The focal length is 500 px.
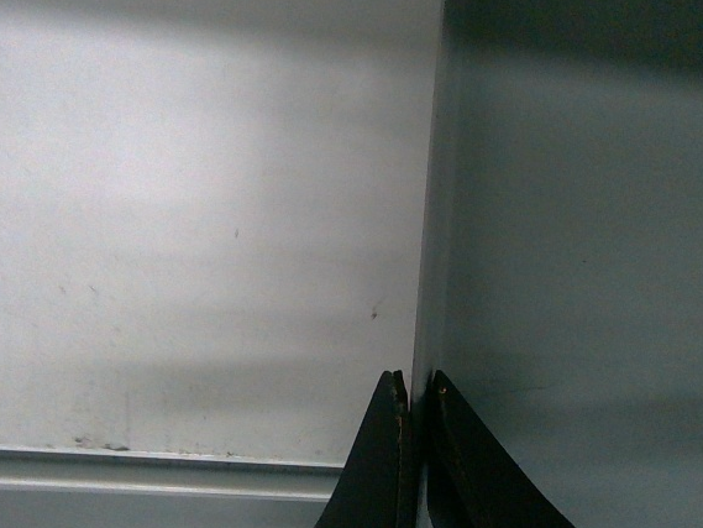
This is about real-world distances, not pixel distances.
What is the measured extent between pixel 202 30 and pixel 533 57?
8.7 centimetres

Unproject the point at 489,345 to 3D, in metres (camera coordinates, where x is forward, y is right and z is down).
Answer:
(0.107, 0.030, 0.018)

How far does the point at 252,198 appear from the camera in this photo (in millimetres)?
133

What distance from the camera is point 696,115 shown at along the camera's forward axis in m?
0.115

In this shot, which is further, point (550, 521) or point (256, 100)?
point (256, 100)

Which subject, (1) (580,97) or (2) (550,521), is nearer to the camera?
(2) (550,521)

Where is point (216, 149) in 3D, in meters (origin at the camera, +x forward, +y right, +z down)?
(0.136, -0.036, -0.031)

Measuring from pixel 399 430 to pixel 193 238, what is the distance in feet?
0.257

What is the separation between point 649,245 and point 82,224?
0.448 ft

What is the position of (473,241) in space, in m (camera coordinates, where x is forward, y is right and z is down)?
(0.110, 0.027, -0.005)

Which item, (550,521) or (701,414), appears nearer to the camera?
(550,521)

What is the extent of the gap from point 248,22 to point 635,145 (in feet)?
0.341

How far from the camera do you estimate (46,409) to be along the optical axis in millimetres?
122

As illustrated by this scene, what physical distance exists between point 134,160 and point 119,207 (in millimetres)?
13

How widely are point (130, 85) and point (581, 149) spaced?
117mm

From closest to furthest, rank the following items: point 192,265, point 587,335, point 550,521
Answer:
point 550,521
point 587,335
point 192,265

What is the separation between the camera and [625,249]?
0.361 ft

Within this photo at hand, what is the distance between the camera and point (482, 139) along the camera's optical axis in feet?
0.370

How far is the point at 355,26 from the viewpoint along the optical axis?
0.136 m

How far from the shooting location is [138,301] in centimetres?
12.7

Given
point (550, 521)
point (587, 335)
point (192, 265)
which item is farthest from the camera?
point (192, 265)

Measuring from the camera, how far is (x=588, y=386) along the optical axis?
0.106 metres

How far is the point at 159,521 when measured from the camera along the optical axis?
12.4cm
